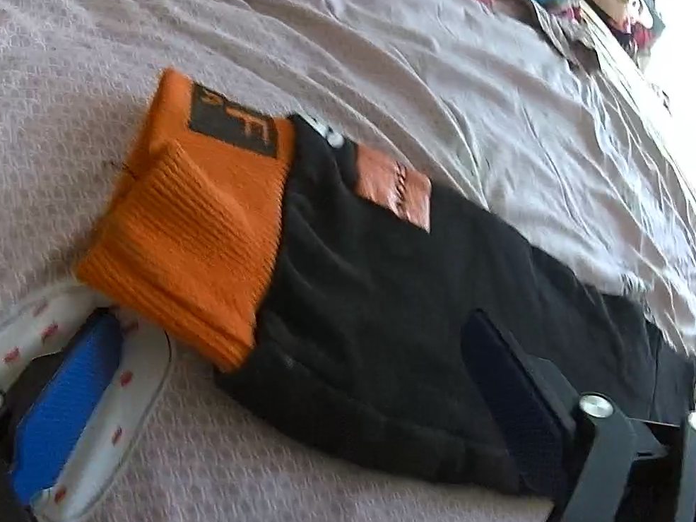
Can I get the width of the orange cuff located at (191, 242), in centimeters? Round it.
Around 5 cm across.
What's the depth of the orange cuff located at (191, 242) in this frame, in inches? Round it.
I'd say 4 in.
